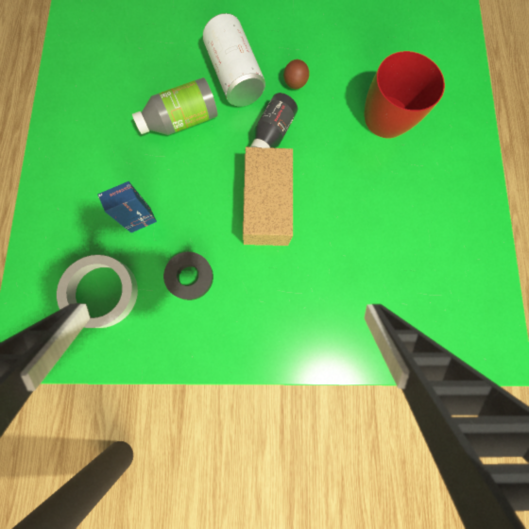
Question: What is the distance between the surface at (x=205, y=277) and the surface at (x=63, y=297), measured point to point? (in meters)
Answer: 0.195 metres

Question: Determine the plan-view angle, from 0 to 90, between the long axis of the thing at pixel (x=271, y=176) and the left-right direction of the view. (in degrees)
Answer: 89°

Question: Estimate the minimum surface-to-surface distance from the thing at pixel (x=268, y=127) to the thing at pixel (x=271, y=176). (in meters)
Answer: 0.005 metres

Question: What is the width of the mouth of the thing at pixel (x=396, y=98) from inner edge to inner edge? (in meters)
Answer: 0.097 metres

